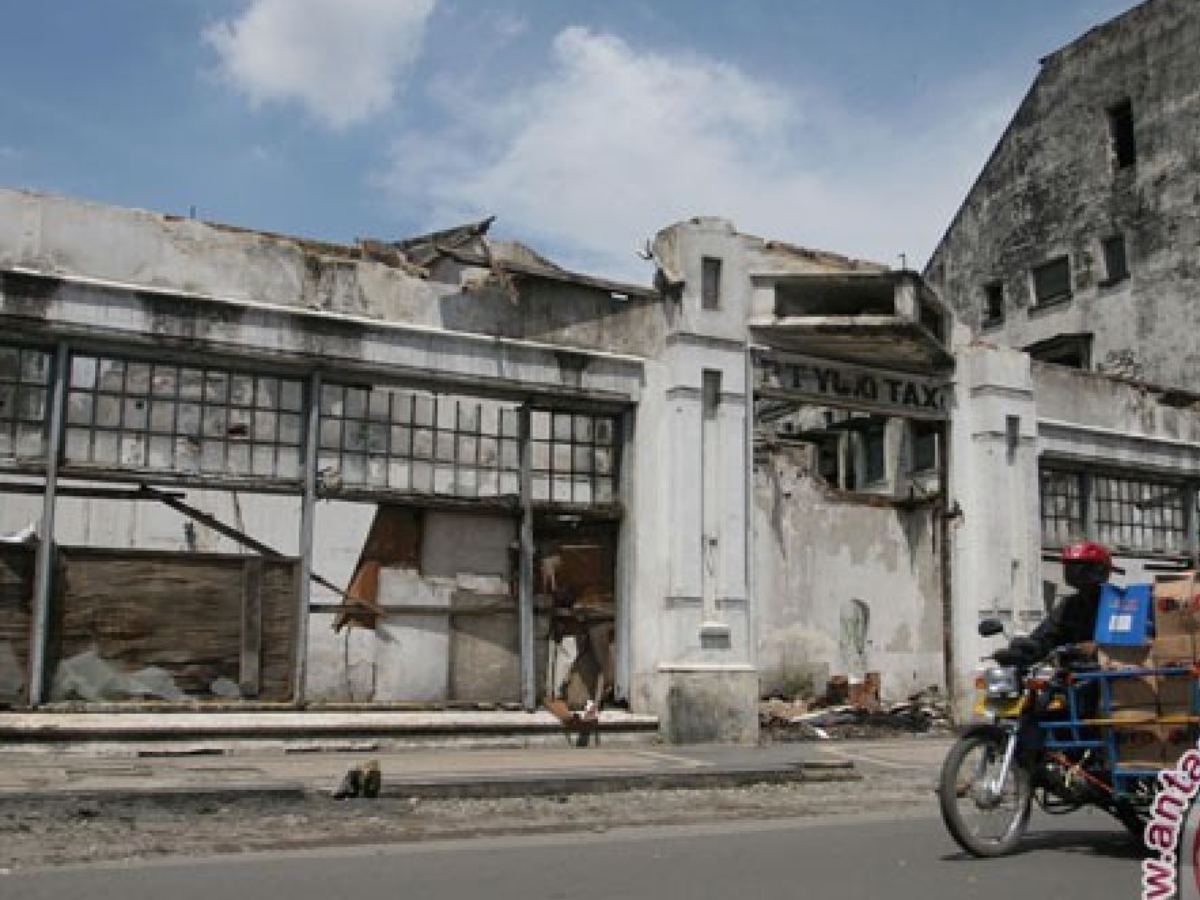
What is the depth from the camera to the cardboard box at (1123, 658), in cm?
739.8
